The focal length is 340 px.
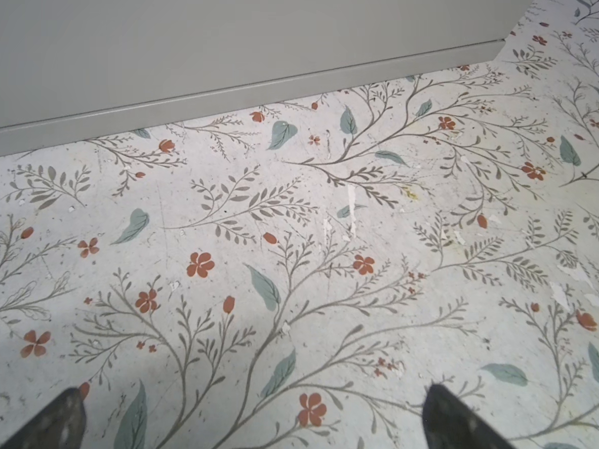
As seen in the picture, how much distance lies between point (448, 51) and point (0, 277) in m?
0.390

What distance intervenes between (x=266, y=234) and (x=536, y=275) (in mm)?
184

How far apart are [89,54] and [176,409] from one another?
0.627 feet

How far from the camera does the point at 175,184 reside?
226mm

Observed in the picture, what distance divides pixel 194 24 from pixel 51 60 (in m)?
0.086

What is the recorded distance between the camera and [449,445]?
0.296 feet

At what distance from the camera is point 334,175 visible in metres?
0.261

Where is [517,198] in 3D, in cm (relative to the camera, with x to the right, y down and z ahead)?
(16.4, -1.9, 28.7)

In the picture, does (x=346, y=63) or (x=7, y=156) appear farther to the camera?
(x=346, y=63)

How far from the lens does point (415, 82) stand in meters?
0.338

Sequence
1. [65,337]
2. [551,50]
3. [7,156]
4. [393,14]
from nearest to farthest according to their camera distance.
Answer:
[65,337] < [7,156] < [393,14] < [551,50]

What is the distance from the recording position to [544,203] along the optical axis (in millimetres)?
292

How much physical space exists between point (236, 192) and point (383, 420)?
5.99 inches

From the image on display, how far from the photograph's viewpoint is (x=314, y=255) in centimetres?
22.5

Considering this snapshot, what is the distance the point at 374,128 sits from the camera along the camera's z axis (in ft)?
0.969

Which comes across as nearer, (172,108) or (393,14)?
(172,108)

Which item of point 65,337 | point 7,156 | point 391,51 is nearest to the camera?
point 65,337

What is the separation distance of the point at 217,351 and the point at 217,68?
0.577 ft

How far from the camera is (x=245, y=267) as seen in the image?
0.210 m

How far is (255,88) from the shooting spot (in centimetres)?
26.3

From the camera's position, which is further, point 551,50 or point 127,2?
point 551,50

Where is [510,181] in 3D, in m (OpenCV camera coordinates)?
(0.164, -0.033, 0.296)

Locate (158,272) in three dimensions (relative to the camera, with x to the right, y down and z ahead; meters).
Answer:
(-0.085, 0.027, 0.195)
